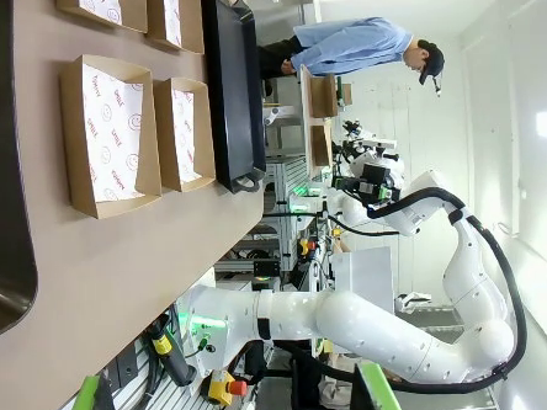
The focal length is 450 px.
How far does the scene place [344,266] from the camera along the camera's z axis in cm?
273.0

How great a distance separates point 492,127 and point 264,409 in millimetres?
3718

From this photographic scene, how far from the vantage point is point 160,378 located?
81.9 centimetres

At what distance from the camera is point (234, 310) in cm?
96.6

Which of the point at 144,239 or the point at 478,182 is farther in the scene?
the point at 478,182

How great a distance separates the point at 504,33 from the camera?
12.918 feet

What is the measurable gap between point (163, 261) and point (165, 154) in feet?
0.45

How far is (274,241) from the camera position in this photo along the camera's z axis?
8.367ft

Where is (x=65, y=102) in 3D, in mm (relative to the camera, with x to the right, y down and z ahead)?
(-184, -94, 362)

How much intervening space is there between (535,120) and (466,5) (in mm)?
1496

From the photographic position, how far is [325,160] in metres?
2.75

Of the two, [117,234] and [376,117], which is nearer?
[117,234]

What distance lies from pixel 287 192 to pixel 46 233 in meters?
2.13

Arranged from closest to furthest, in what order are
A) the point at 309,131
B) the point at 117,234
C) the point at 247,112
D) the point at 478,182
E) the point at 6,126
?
1. the point at 6,126
2. the point at 117,234
3. the point at 247,112
4. the point at 309,131
5. the point at 478,182

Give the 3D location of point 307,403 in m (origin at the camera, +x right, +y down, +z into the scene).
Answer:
(0.272, 1.497, 3.153)

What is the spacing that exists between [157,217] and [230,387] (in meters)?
0.68

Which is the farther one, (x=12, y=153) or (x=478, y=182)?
(x=478, y=182)

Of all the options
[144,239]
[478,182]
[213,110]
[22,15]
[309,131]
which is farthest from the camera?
[478,182]

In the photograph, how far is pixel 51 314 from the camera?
33.5cm

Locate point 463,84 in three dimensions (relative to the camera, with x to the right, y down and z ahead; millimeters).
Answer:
(2076, -1325, 4461)

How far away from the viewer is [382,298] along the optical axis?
2651mm

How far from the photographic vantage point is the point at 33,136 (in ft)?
1.08

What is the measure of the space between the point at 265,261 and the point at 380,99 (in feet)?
9.08
